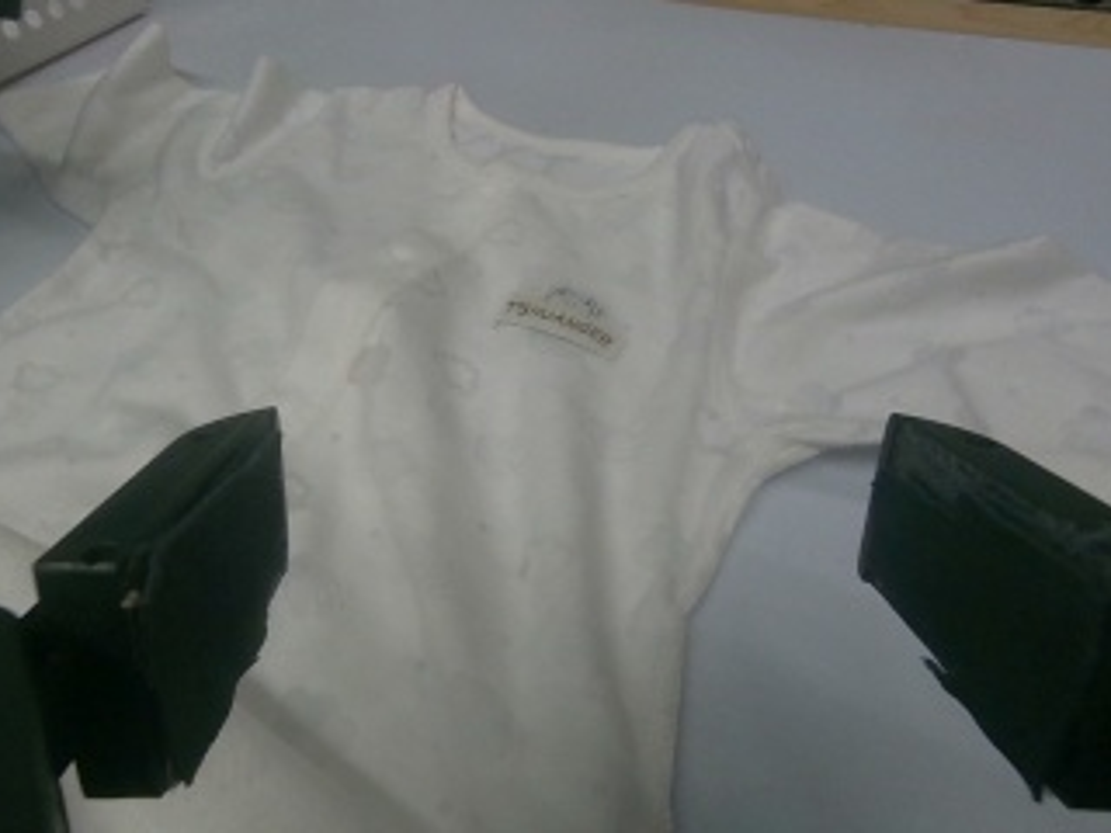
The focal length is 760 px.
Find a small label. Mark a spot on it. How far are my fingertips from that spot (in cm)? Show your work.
Where the fingertips would meet: at (559, 460), depth ~ 11.2 cm
Small label: at (564, 314), depth ~ 24.1 cm
Forward = object depth - fingertip depth = 24.1 - 11.2 = 12.9 cm
Right of the fingertips ~ 1.2 cm
Down from the fingertips ~ -3.9 cm
Straight-line distance = sqrt(forward**2 + right**2 + down**2) = sqrt(12.9**2 + 1.2**2 + (-3.9)**2) = 13.5 cm
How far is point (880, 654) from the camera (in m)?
0.162
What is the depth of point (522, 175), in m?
0.306
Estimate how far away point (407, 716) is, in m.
0.161
